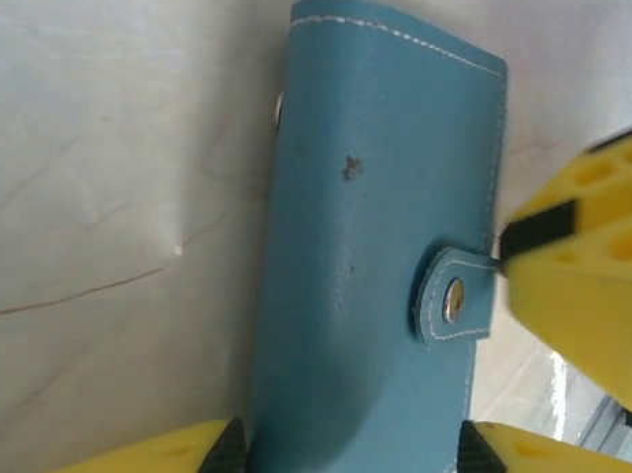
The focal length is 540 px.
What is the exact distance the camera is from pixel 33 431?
0.259ft

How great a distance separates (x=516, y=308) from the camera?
0.12 m

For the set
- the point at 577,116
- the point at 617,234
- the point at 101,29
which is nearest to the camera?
the point at 101,29

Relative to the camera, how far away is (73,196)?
2.99 inches

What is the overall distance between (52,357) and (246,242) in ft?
0.12

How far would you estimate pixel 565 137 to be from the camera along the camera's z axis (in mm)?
178

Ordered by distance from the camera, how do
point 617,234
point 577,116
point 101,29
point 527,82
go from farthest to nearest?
point 577,116
point 527,82
point 617,234
point 101,29

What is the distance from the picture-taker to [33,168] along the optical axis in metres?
0.07

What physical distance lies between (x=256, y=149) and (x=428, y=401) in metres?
0.07

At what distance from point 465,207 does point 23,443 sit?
9.1 centimetres

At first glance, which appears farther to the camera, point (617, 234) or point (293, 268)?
point (617, 234)

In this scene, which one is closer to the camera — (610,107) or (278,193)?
(278,193)

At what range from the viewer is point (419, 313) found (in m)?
0.10

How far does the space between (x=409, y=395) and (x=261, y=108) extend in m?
0.07

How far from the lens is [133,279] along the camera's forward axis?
0.09 meters

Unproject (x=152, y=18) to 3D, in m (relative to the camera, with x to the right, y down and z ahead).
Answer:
(-0.023, -0.031, 0.078)

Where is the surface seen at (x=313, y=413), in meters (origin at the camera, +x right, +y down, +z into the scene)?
(0.000, 0.030, 0.089)

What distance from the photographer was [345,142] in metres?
0.08

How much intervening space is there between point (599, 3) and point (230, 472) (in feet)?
0.60

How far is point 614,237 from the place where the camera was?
0.11m

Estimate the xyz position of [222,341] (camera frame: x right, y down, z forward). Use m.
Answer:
(-0.017, 0.019, 0.098)

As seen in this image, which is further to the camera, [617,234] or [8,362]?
[617,234]

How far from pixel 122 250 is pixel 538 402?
0.19 meters
